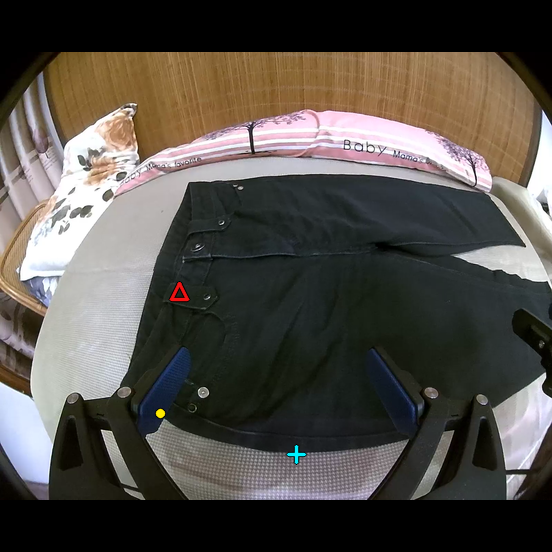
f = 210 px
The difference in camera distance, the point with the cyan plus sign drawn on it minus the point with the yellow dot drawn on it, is 58 millimetres.
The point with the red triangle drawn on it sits 212 millimetres from the camera.
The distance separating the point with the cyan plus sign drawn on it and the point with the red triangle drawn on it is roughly 194 millimetres.
